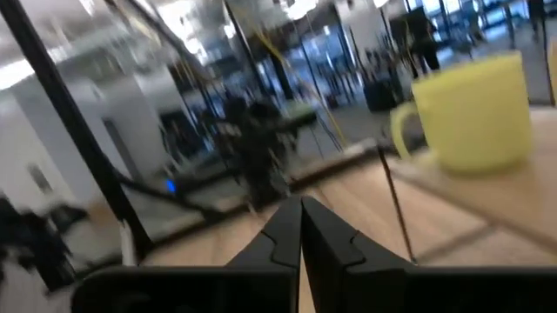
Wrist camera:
Input: Distance and direction, both horizontal and vertical, from the gripper's aim to the handle in cm? Use a full sentence.
Output: To line the gripper up with the handle, it should move 11.2 cm right and 0.6 cm up.
Input: How far from the camera would you say the handle is in cm? Use a full sentence.
Output: The estimated depth of the handle from the camera is 26.4 cm.
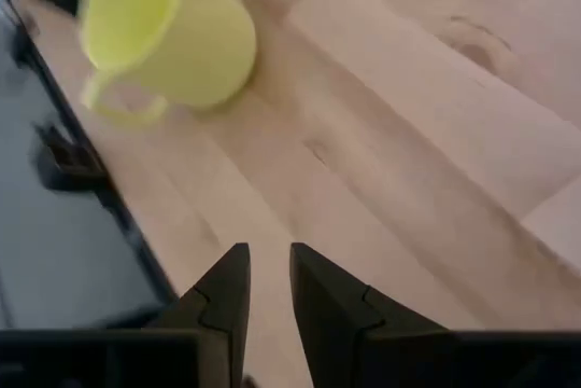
Input: Distance and direction, both horizontal and vertical, from the gripper's aim to the handle in cm? Use a full sentence.
Output: To line the gripper up with the handle, it should move 9.8 cm left and 1.3 cm up.
Input: How far from the camera would you say the mug is in cm? Use a full sentence.
Output: The estimated depth of the mug from the camera is 18.8 cm.
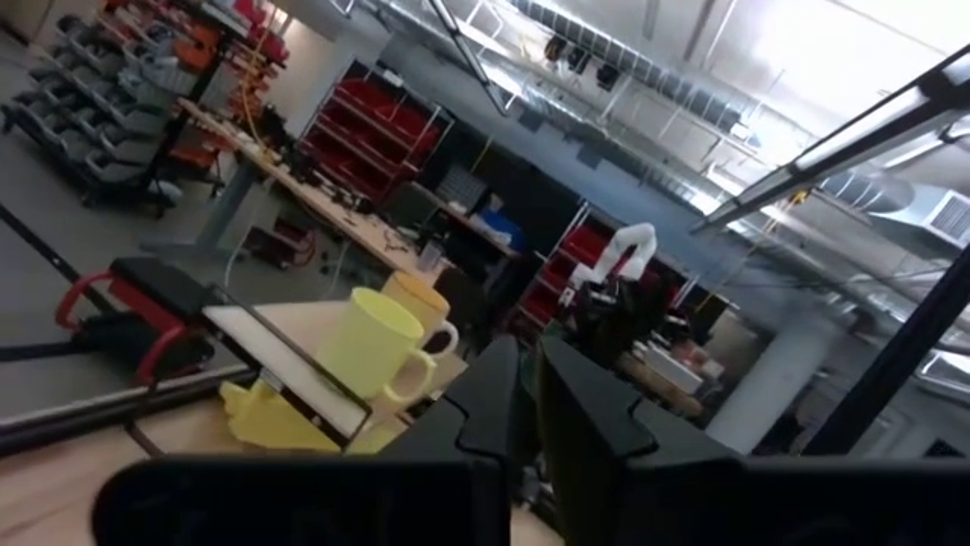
Input: Distance and direction, both horizontal and vertical, from the gripper's aim to the handle near x=399, y=399 in cm? Use a full sentence.
Output: To line the gripper up with the handle near x=399, y=399, it should move 10.4 cm left and 23.6 cm down.
Input: How far from the camera would you say the yellow mug near x=369, y=348 is in cm? Use a full sentence.
Output: The estimated depth of the yellow mug near x=369, y=348 from the camera is 48.0 cm.
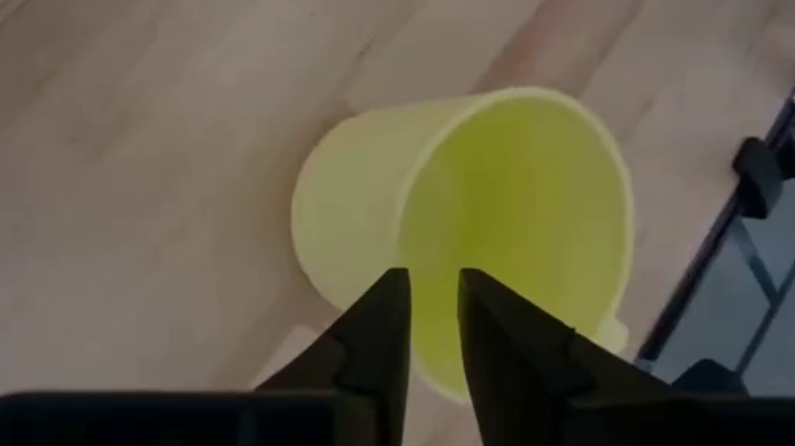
Input: How far from the camera would you say the yellow mug is in cm? Use a full sentence.
Output: The estimated depth of the yellow mug from the camera is 19.7 cm.
